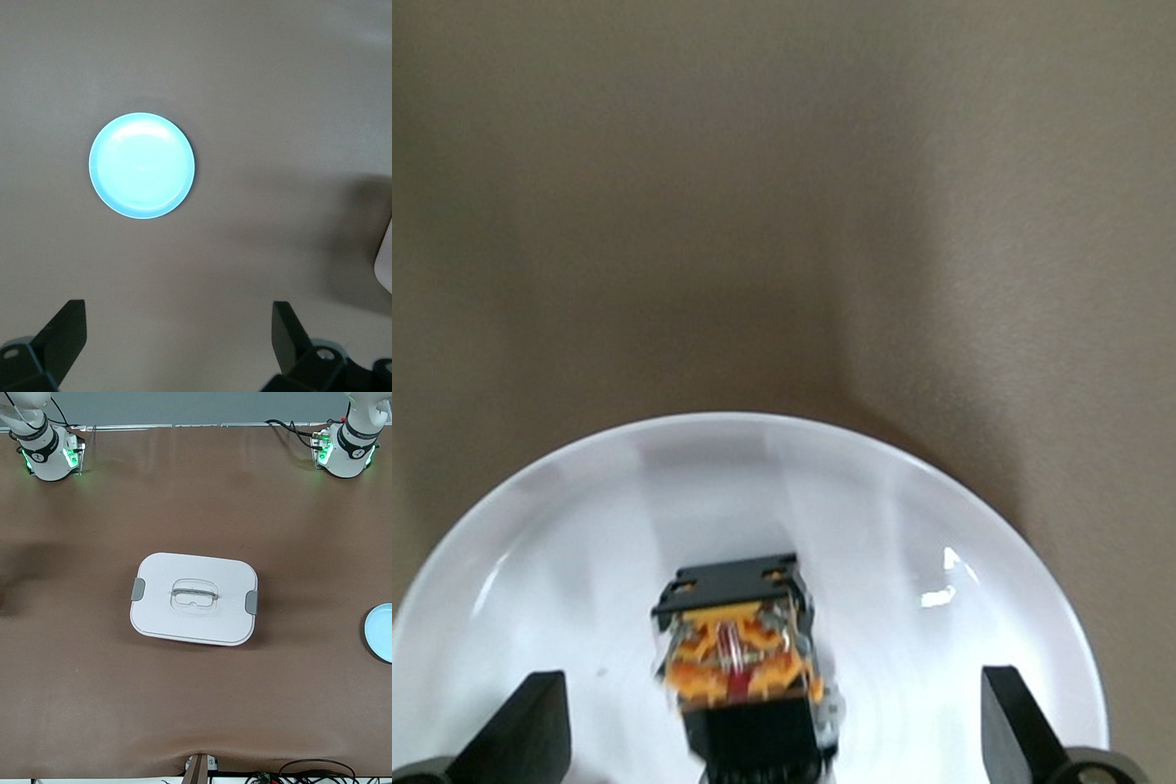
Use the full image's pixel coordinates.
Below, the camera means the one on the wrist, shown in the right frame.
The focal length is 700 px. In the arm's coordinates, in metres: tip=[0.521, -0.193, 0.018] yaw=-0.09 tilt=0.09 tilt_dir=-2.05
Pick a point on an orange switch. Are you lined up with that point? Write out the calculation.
Orange switch: at (739, 655)
Going straight down, the gripper lands at: (775, 680)
Gap right in the picture ~ -0.007 m
Gap up in the picture ~ 0.009 m
Picture right, in the arm's axes = (cos(yaw), sin(yaw)) = (cos(-0.09), sin(-0.09)) = (0.996, -0.090)
Picture up, in the arm's axes = (-sin(yaw), cos(yaw)) = (0.090, 0.996)
Move = gap right * picture right + gap up * picture up = -0.007 * (0.996, -0.090) + 0.009 * (0.090, 0.996) = (-0.006, 0.010) m
Target = tip + move = (0.521, -0.193) + (-0.006, 0.010) = (0.515, -0.183) m
Distance to move = sqrt((-0.006)**2 + 0.010**2) = 0.012 m
Lined up (within 0.02 m)? 0.012 < 0.02, so yes
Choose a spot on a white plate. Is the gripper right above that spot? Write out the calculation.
White plate: at (566, 531)
Going straight down, the gripper lands at: (775, 680)
Gap right in the picture ~ -0.054 m
Gap up in the picture ~ 0.030 m
Picture right, in the arm's axes = (cos(yaw), sin(yaw)) = (cos(-0.09), sin(-0.09)) = (0.996, -0.090)
Picture up, in the arm's axes = (-sin(yaw), cos(yaw)) = (0.090, 0.996)
Move = gap right * picture right + gap up * picture up = -0.054 * (0.996, -0.090) + 0.030 * (0.090, 0.996) = (-0.051, 0.035) m
Target = tip + move = (0.521, -0.193) + (-0.051, 0.035) = (0.470, -0.158) m
Distance to move = sqrt((-0.051)**2 + 0.035**2) = 0.062 m
Lined up (within 0.02 m)? 0.062 >= 0.02, so no
